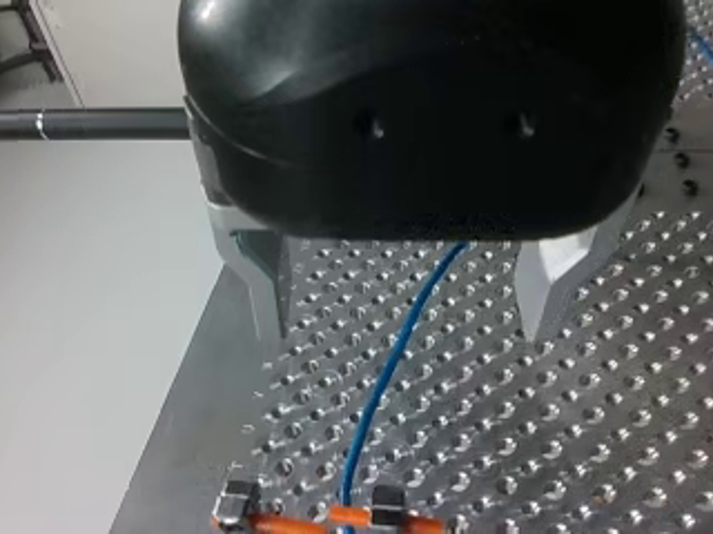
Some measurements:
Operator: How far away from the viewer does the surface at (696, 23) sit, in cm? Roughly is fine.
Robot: 59cm
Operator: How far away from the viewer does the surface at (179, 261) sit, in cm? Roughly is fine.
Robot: 152cm
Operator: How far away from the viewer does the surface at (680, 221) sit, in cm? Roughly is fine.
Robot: 41cm
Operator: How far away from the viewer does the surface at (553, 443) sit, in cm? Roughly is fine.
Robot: 31cm
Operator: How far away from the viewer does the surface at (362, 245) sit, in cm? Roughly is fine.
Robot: 42cm
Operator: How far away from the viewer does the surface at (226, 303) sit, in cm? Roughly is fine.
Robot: 40cm
